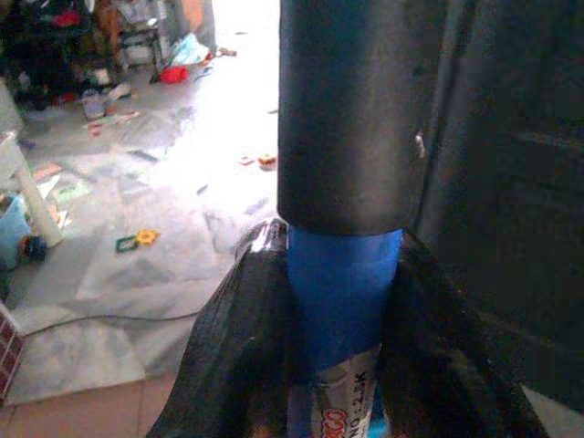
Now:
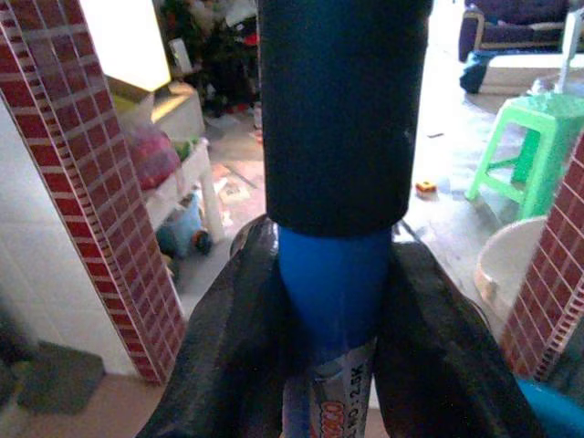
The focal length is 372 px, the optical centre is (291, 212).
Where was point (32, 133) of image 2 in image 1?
out of view
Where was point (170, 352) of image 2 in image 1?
[5, 372]
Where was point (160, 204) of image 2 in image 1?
out of view
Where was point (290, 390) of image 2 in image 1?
on the gripper
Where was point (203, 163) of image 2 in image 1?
[14, 160]
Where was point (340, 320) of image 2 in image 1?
on the gripper
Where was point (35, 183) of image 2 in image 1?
out of view
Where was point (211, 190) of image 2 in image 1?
[34, 190]
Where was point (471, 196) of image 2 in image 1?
hidden
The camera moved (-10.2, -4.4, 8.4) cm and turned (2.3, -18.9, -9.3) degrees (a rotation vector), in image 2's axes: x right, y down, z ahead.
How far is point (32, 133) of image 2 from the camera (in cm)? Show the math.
Same point in image 1: out of view, so can't triangulate
Estimated depth ≈ 60.3 cm
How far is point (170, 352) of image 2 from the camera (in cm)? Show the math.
Same point in image 1: (5, 372)
Lens distortion: small
With the camera's turn undone = (5, 372) rotated by (-2.3, 18.9, 9.3) degrees = (144, 329)
Parallax in x = 144 - 170 = -26 px
Pixels from centre = 144 - 291 = -147 px
Depth = (focal length * move right - pixels from centre * move ahead) / parallax = (372 * (-10.2) - (-147) * 8.4) / (-26) = (-3794.4 - (-1234.8)) / (-26) = -2559.6 / (-26) = 98.4 cm
